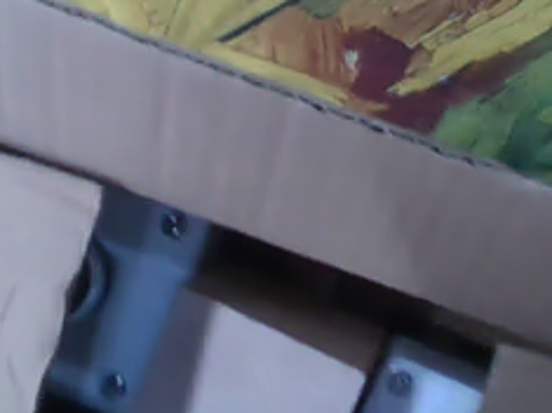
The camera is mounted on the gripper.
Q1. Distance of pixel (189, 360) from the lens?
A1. 30.0 centimetres

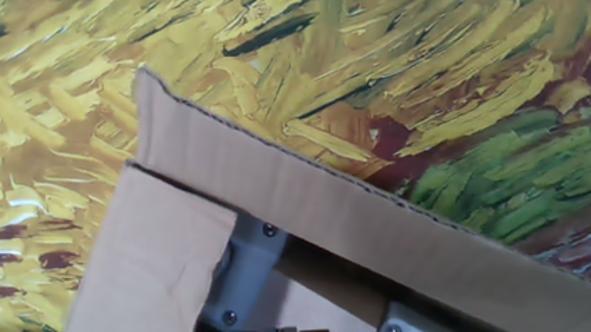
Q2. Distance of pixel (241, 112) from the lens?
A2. 40.7 centimetres

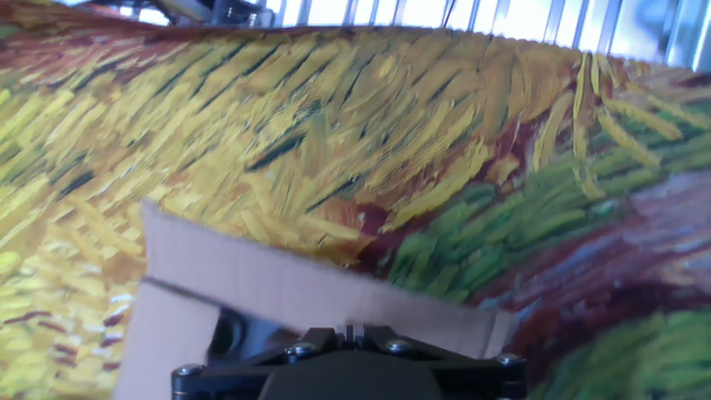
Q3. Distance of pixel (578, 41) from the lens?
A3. 37.8 centimetres

